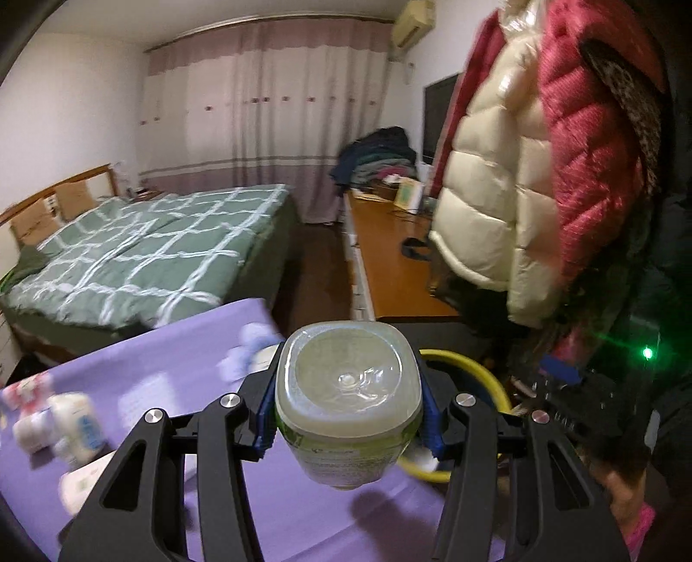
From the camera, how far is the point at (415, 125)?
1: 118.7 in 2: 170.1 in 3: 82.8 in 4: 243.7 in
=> 3
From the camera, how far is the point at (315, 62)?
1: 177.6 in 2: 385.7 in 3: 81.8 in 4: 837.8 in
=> 3
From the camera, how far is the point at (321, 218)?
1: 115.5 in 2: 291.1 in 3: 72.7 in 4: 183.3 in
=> 1
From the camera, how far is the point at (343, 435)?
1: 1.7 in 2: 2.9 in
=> 2
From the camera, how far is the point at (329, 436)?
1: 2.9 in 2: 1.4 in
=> 1
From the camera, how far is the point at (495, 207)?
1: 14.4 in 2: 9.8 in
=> 1
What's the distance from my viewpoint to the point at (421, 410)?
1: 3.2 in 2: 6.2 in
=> 1
